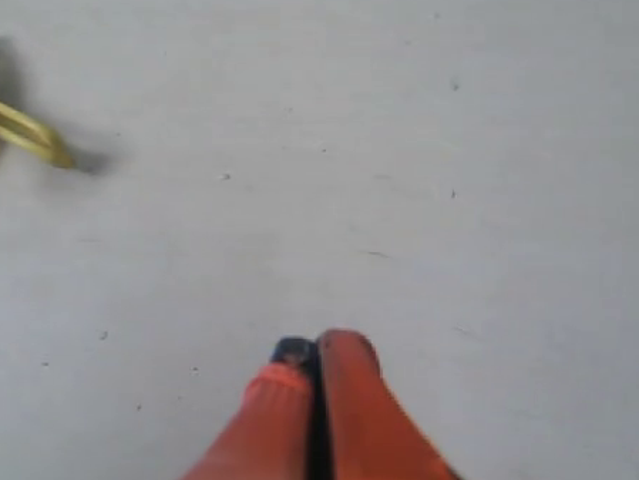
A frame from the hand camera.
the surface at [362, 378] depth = 0.10 m
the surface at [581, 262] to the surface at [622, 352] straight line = 0.05 m
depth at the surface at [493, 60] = 0.38 m
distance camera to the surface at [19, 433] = 0.33 m
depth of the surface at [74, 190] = 0.36 m
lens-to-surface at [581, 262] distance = 0.35 m
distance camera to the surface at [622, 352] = 0.34 m
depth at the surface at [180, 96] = 0.38 m
